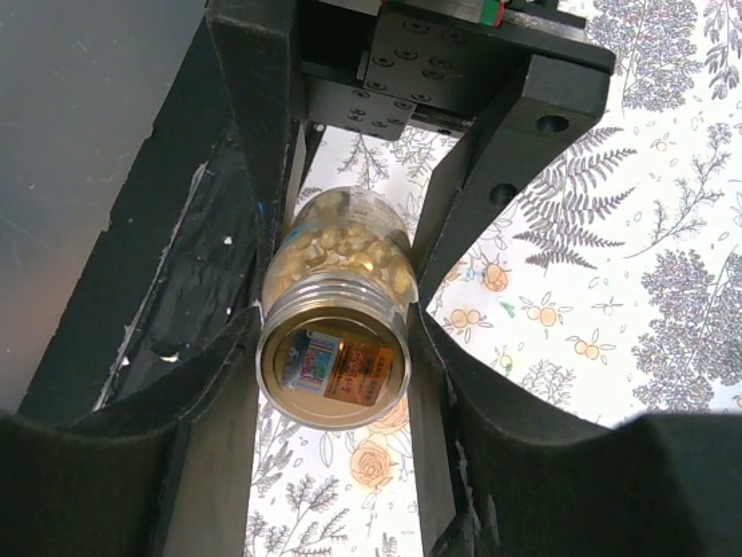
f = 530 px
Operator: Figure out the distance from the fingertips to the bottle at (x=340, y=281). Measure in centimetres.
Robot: Around 1.5 cm to the bottle at (x=340, y=281).
